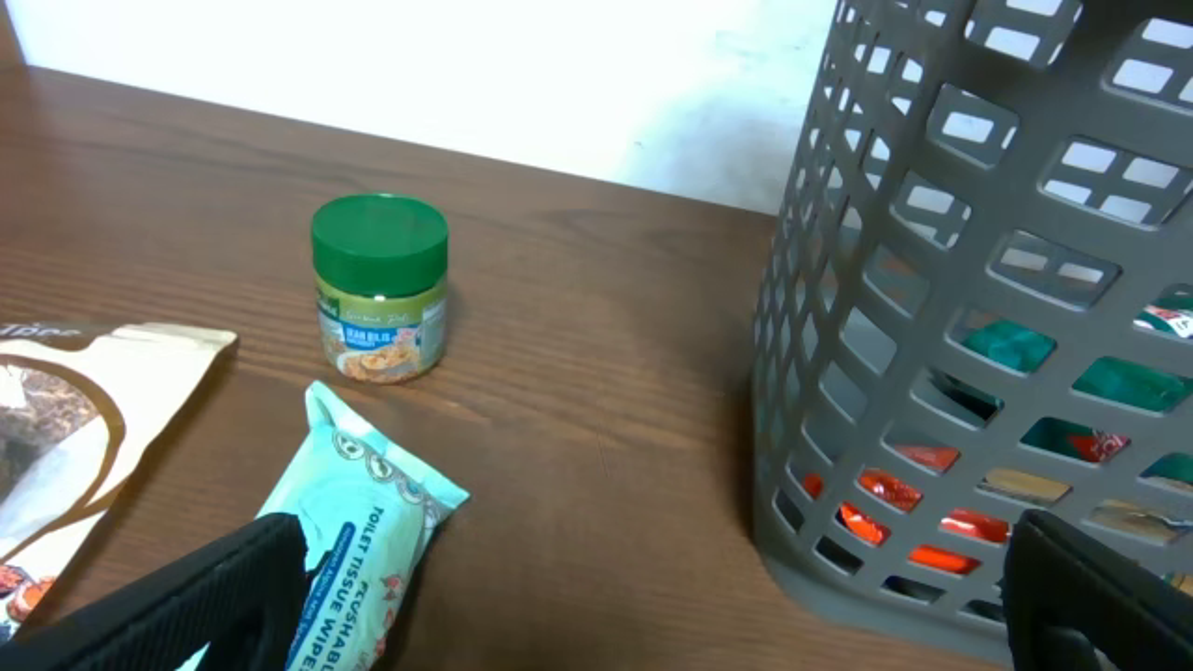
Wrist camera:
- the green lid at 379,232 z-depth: 30 cm
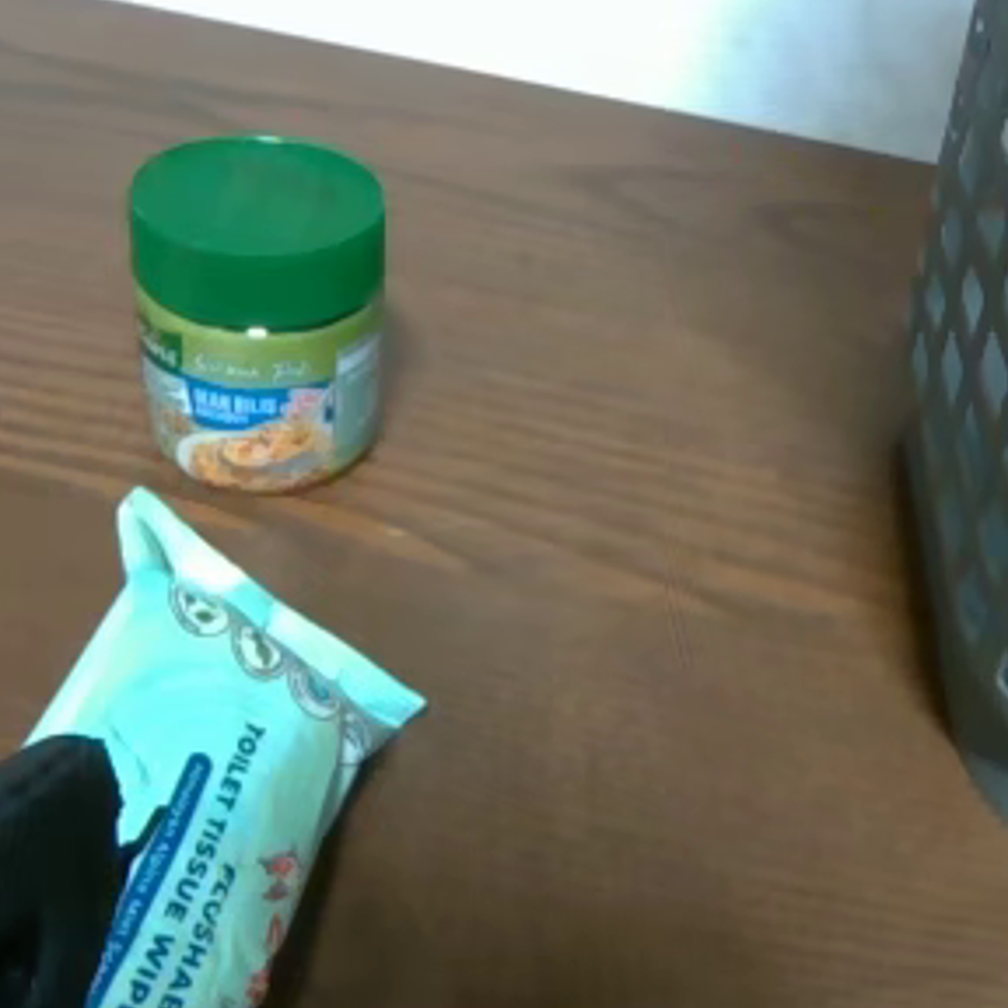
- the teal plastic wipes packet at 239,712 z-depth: 22 cm
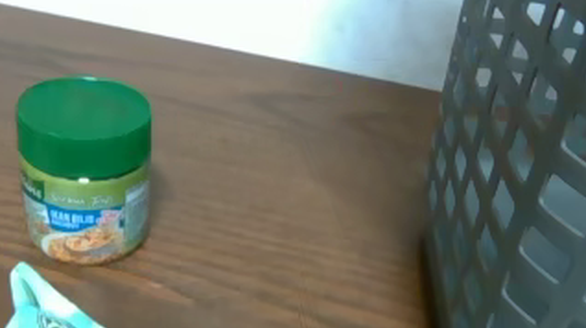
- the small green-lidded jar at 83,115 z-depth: 30 cm
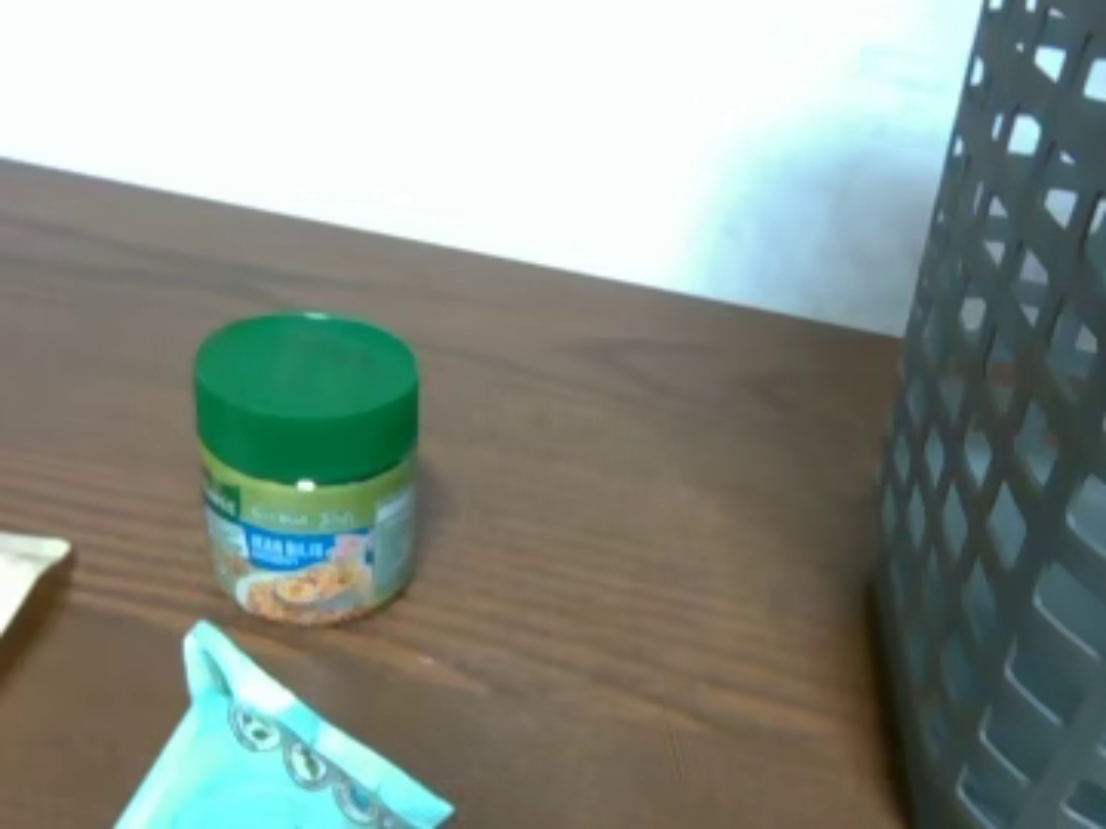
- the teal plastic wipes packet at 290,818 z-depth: 22 cm
